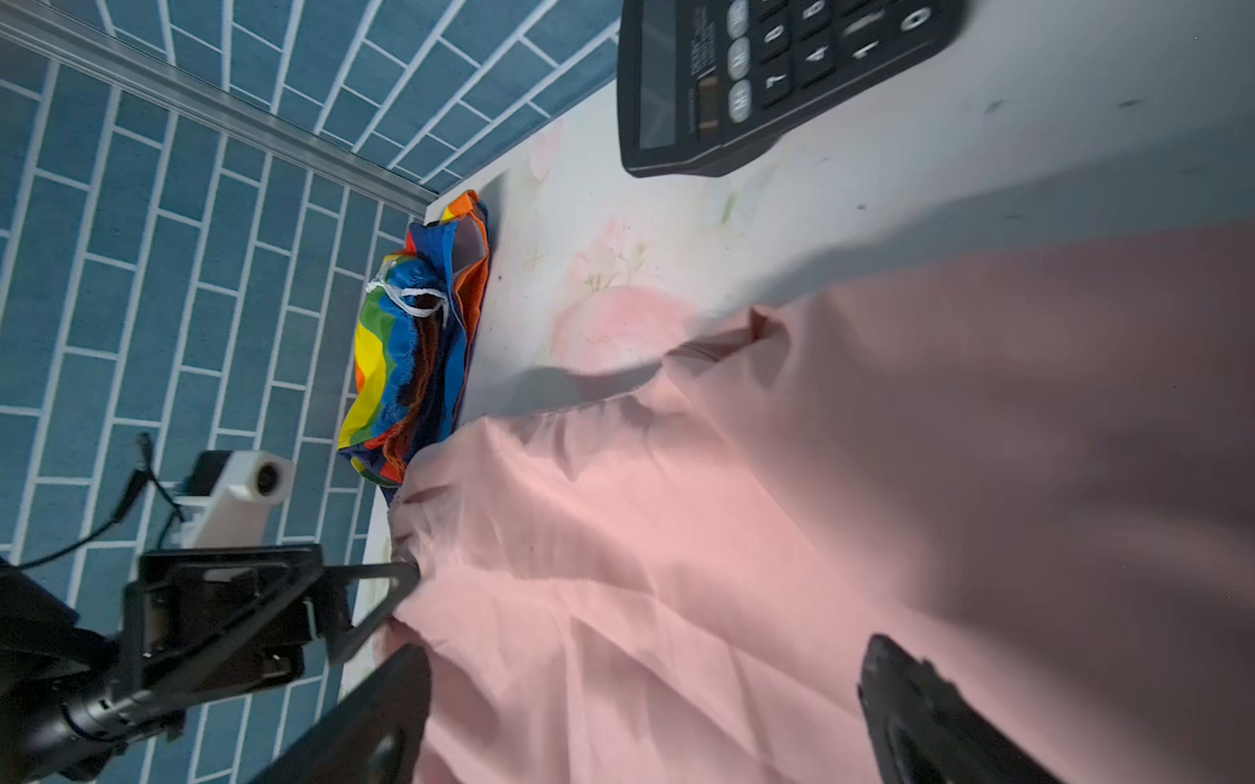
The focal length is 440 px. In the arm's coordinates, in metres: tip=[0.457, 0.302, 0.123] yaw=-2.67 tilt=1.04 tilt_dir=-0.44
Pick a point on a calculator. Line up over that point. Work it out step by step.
Calculator: at (782, 58)
Going straight down, the gripper lands at: (834, 608)
Error right in the image ≈ 0.020 m (as if seen from straight overhead; perspective puts the point's pixel left of the landing spot)
Error up in the image ≈ 0.204 m
Image right, in the arm's axes = (cos(yaw), sin(yaw)) = (cos(-2.67), sin(-2.67)) = (-0.891, -0.454)
Image up, in the arm's axes = (-sin(yaw), cos(yaw)) = (0.454, -0.891)
Move = error right × image right + error up × image up = 0.020 × (-0.891, -0.454) + 0.204 × (0.454, -0.891) = (0.075, -0.191) m
New position = tip + move = (0.457, 0.302) + (0.075, -0.191) = (0.532, 0.111) m
Length of the move = √(0.075² + (-0.191)²) = 0.205 m
Lined up to begin with (within 0.02 m)? 0.205 ≥ 0.02, so no
